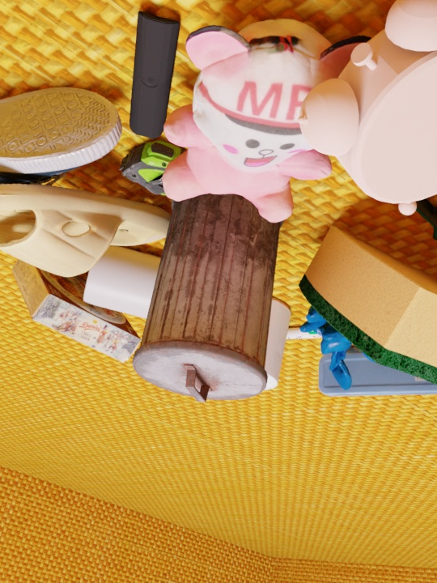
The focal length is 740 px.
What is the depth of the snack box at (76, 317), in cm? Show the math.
Edge pixels: (14, 276), (138, 335)
Real span parallel to the image plane ≈ 18.0 cm
Span in the image = √((138 - 14)² + (335 - 276)²) = 137 px
Depth = focal length · real span / span in the image = 740 · 18.0 / 137 = 97.2 cm
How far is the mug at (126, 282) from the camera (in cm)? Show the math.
Edge pixels: (88, 272), (154, 289)
Real span parallel to the image plane ≈ 8.6 cm
Span in the image = √((154 - 88)² + (289 - 272)²) = 68 px
Depth = focal length · real span / span in the image = 740 · 8.6 / 68 = 93.6 cm
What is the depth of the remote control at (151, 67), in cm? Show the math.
Edge pixels: (159, 16), (147, 137)
Real span parallel to the image plane ≈ 10.3 cm
Span in the image = √((159 - 147)² + (137 - 16)²) = 122 px
Depth = focal length · real span / span in the image = 740 · 10.3 / 122 = 62.5 cm
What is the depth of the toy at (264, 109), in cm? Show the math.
Edge pixels: (311, 27), (262, 217)
Real span parallel to the image plane ≈ 15.8 cm
Span in the image = √((311 - 262)² + (217 - 27)²) = 196 px
Depth = focal length · real span / span in the image = 740 · 15.8 / 196 = 59.7 cm
